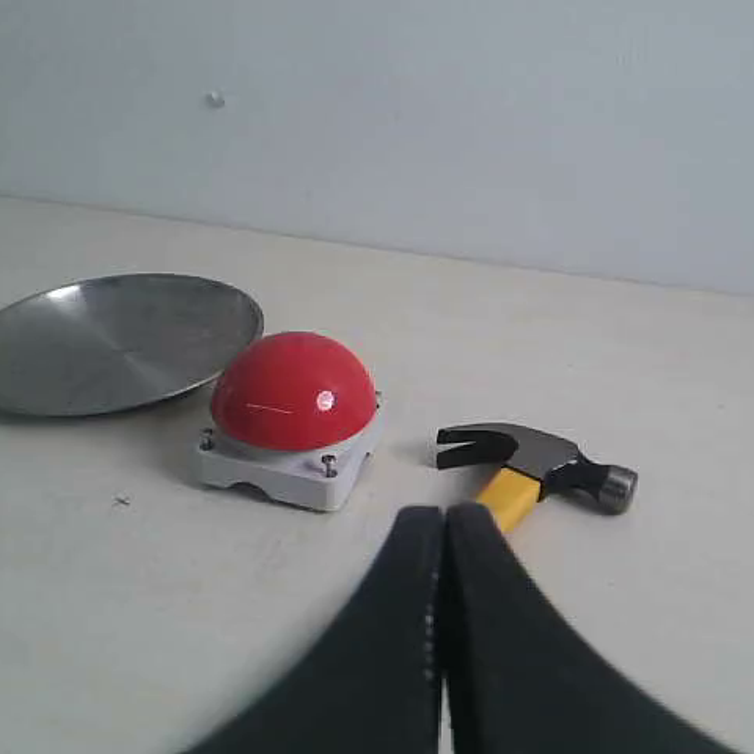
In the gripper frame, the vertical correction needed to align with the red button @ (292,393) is 9.3 cm down.
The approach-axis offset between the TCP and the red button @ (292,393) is 27.6 cm.
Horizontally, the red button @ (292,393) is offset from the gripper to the left.
